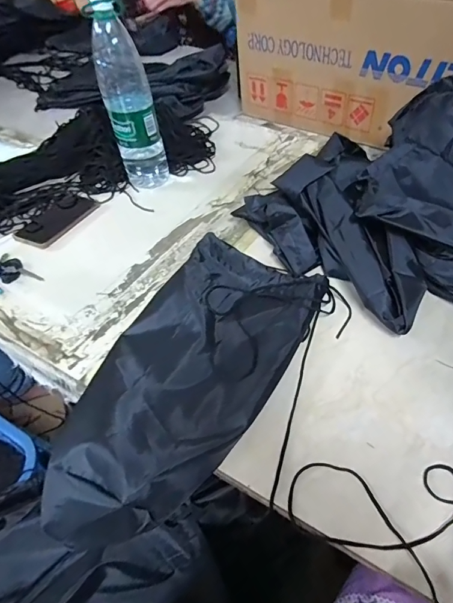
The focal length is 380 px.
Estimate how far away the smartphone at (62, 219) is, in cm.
75.1
